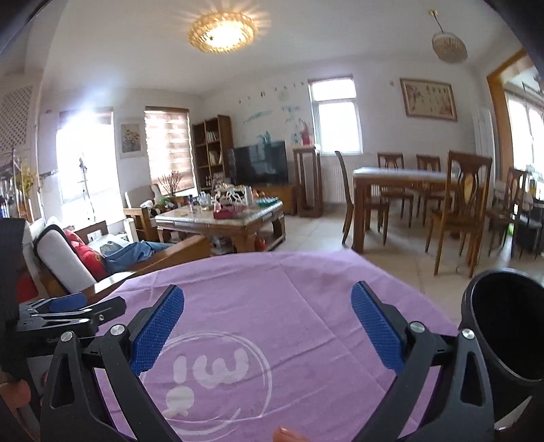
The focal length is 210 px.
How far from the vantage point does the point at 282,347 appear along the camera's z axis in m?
0.227

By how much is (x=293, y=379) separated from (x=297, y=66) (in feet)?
14.568

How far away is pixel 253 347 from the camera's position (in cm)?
23.0

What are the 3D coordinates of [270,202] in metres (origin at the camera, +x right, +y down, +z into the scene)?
(0.030, -0.307, 2.402)

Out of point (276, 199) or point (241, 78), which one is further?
point (241, 78)

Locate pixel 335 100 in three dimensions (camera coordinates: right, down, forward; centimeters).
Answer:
(119.4, -227.0, 307.6)

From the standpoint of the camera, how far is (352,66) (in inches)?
104.95

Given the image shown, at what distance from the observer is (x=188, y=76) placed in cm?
313.8

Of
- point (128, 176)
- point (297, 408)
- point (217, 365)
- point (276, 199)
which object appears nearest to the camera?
point (297, 408)

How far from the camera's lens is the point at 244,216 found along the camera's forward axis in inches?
80.70

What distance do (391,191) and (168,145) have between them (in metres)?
4.374

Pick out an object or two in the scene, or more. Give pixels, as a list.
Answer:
- black bin [507, 326]

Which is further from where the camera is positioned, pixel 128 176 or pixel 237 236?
pixel 128 176

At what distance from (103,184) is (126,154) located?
727mm

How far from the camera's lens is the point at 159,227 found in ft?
8.519

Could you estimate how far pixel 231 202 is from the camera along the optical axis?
2.434 meters

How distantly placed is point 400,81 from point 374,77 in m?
0.475

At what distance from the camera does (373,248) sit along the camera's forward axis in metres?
2.098
